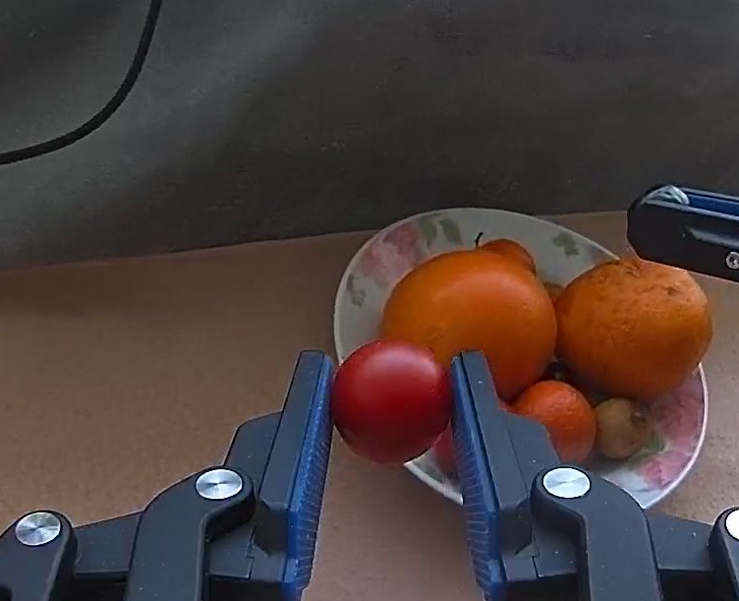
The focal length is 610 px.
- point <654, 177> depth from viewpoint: 0.36 m
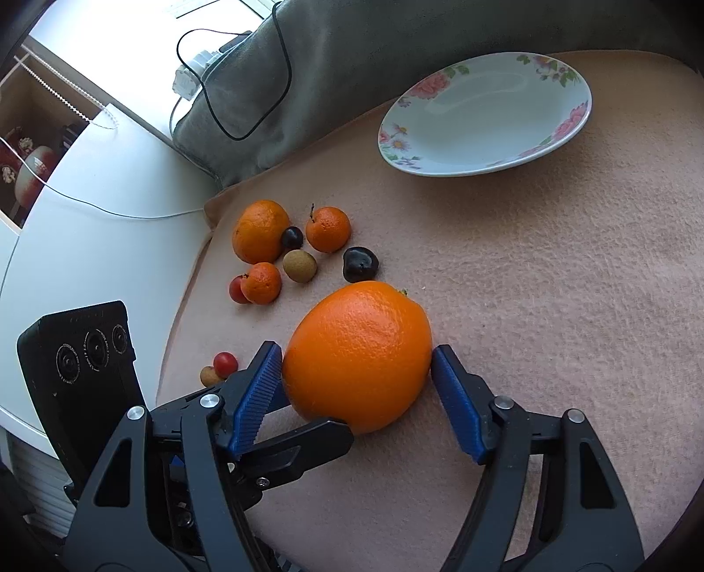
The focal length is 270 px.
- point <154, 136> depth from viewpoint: 0.38 m
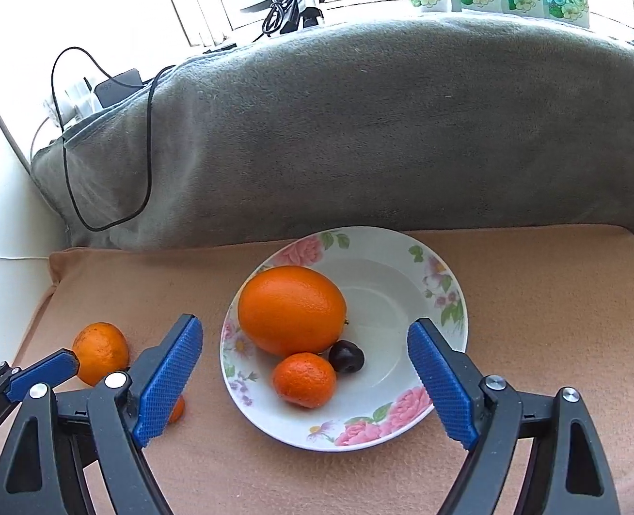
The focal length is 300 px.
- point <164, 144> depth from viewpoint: 0.22 m
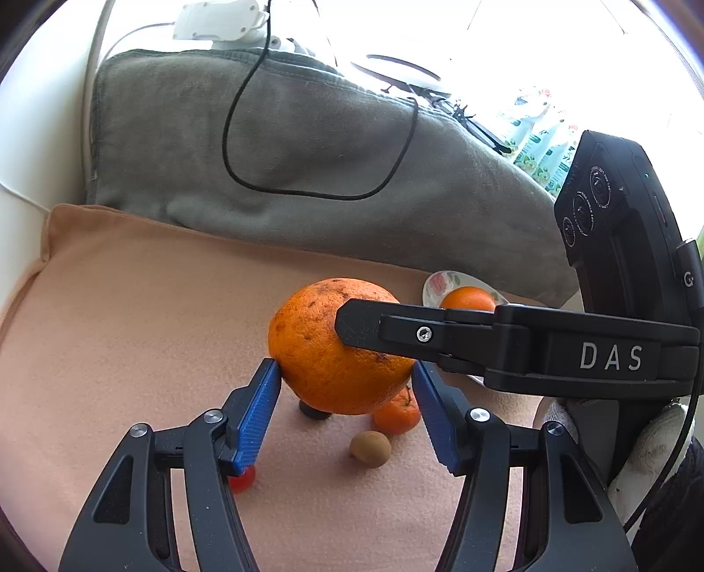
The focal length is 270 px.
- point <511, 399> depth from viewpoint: 0.25 m
